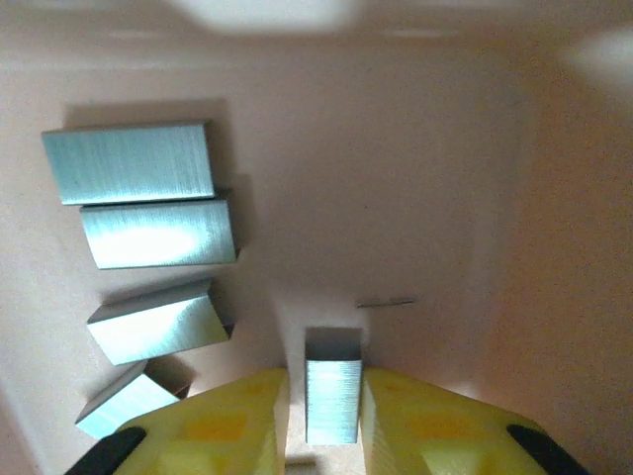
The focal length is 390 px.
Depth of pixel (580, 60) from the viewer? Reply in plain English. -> Maybe 6.2 cm.
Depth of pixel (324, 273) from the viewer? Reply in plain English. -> Maybe 7.9 cm.
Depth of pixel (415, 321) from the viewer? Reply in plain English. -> Maybe 8.5 cm.
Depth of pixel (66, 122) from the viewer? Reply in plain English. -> Maybe 6.6 cm.
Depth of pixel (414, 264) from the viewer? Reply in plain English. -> Maybe 7.9 cm.
